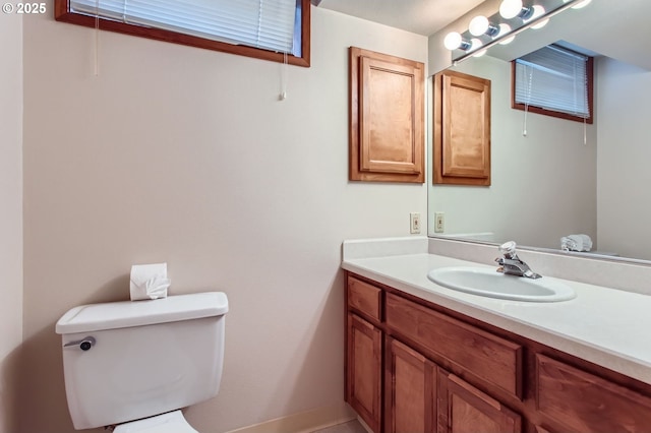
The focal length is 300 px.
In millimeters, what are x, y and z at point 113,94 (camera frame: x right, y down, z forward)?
(-845, -488, 1213)

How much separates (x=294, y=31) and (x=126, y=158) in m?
0.99

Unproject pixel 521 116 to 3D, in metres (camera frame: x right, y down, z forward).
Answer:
(0.95, -0.49, 1.48)

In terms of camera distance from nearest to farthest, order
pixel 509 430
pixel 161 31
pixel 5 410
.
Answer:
pixel 509 430 < pixel 5 410 < pixel 161 31

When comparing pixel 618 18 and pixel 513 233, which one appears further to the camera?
pixel 513 233

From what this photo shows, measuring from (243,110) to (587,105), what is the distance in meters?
1.44

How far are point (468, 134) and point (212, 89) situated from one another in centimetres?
138

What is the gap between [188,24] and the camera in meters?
1.33

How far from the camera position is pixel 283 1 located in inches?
58.9

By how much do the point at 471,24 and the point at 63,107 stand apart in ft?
6.15

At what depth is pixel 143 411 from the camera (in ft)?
3.56

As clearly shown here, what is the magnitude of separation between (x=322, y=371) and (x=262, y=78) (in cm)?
150

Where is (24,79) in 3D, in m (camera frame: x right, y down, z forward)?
(-1.09, -0.50, 1.10)

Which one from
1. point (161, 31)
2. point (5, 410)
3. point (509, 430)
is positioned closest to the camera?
point (509, 430)

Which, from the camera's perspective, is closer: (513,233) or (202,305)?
(202,305)

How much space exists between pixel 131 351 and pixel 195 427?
567 millimetres

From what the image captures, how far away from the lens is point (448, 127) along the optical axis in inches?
71.4

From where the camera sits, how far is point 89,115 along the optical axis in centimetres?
118

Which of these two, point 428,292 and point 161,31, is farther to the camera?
point 161,31

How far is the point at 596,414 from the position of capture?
625mm

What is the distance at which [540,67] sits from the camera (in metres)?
1.38

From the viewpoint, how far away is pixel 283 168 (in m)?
1.49

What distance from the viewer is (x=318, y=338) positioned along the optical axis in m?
1.59
